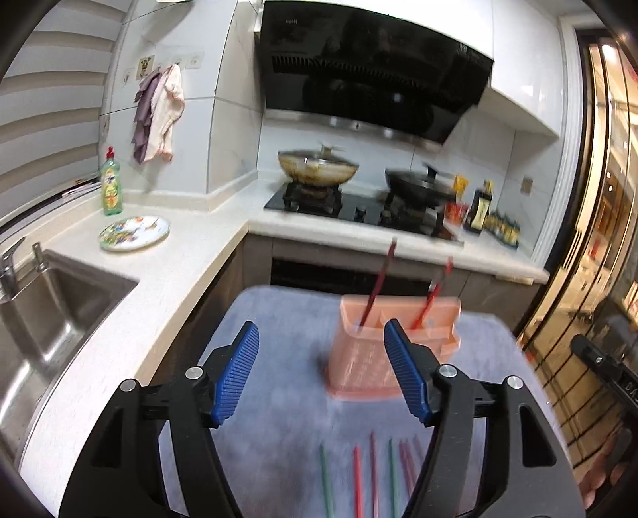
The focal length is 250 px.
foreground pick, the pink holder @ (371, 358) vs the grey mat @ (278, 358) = the pink holder
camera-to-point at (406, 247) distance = 29 inches
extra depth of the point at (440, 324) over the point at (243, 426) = 3 inches
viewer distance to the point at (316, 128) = 43 inches
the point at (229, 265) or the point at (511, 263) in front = the point at (229, 265)
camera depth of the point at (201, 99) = 21 inches
